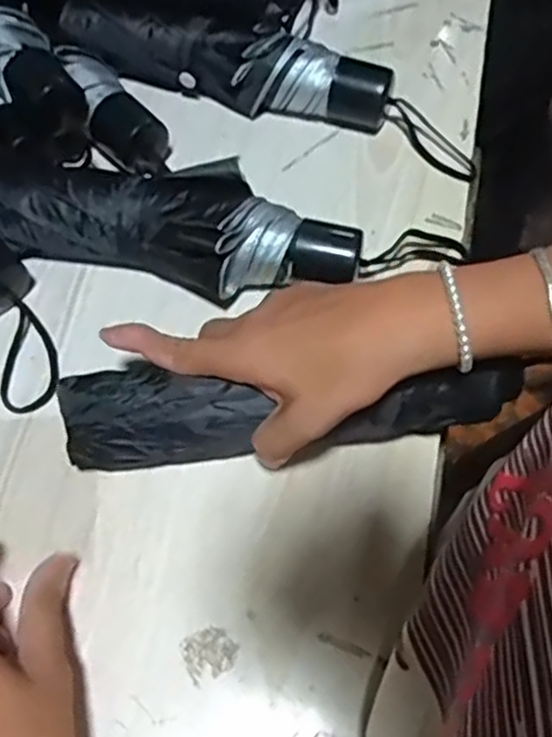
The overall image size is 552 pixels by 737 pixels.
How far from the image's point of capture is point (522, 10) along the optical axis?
0.778 m

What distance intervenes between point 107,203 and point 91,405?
0.134m

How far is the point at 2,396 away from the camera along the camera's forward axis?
0.402 meters

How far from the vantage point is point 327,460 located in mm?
381

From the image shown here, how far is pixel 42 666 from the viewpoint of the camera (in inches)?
11.73

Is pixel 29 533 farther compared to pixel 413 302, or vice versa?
pixel 29 533

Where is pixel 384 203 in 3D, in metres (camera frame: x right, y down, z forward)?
(0.074, -0.112, 0.463)

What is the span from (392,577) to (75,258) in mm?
273

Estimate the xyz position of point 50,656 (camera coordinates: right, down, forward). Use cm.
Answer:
(-10.3, 13.2, 30.5)

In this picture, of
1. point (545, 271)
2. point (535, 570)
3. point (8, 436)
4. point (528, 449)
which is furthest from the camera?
point (8, 436)

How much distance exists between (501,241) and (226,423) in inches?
37.73

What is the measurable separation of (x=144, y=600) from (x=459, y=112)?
39.7cm

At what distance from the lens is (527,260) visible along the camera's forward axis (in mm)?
314

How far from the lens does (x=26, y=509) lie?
1.235ft

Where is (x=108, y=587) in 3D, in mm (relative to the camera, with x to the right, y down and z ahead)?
(-90, 117, 358)

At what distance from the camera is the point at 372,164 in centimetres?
48.1

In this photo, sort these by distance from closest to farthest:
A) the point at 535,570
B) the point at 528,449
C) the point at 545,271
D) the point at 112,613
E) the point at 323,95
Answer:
the point at 535,570, the point at 528,449, the point at 545,271, the point at 112,613, the point at 323,95

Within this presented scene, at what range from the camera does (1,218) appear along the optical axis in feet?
1.374

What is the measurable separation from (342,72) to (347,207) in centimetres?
9.3

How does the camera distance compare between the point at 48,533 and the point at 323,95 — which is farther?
the point at 323,95

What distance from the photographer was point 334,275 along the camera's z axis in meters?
0.408

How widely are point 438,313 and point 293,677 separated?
0.630ft
